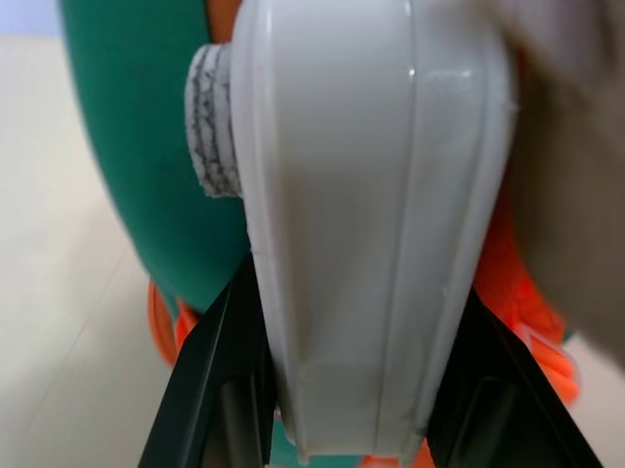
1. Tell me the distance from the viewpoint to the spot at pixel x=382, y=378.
66 millimetres.
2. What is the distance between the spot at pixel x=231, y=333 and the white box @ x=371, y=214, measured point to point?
30 millimetres.
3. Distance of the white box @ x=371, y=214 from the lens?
55 millimetres.
